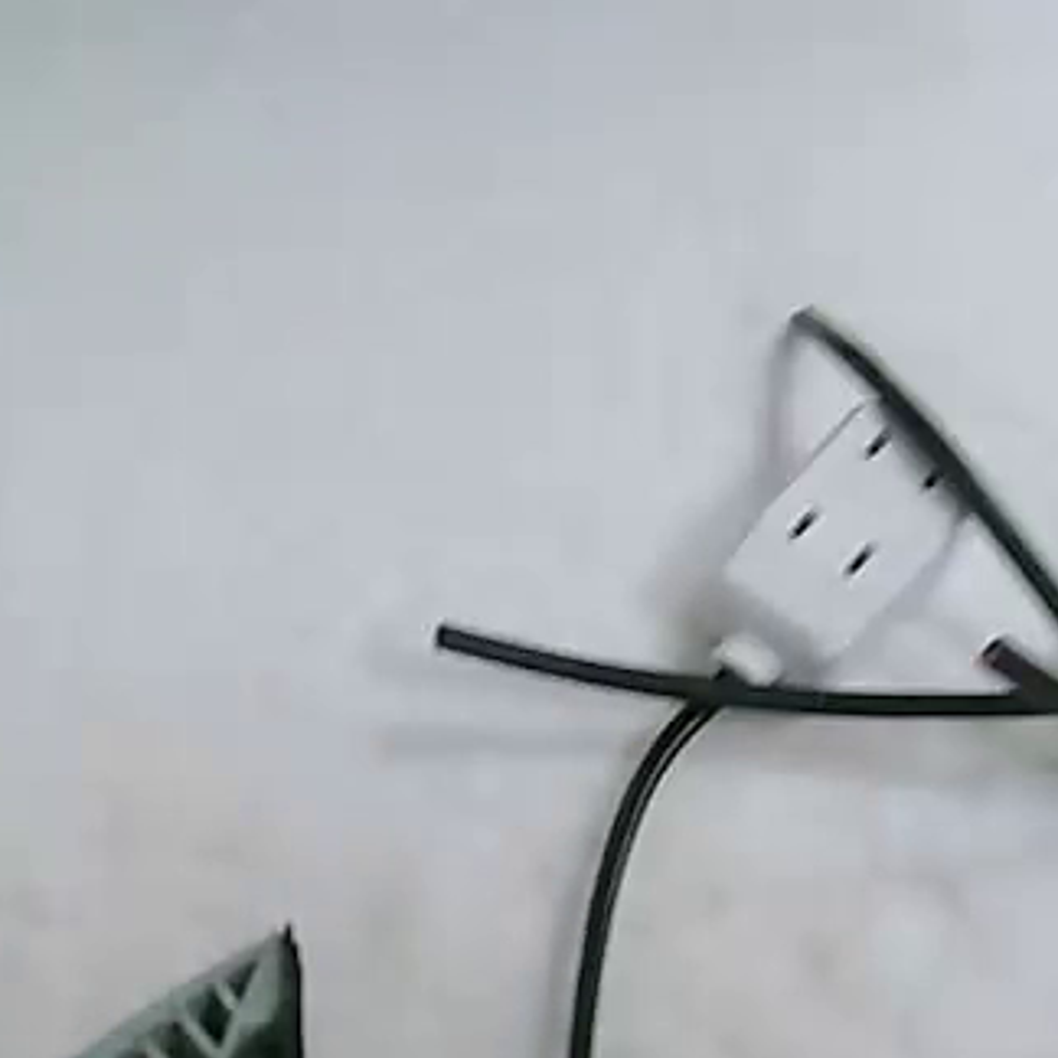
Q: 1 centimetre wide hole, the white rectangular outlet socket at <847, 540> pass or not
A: no
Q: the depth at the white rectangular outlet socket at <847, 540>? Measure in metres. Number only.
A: 0.239
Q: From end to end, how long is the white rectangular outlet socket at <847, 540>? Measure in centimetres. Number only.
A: 4.2
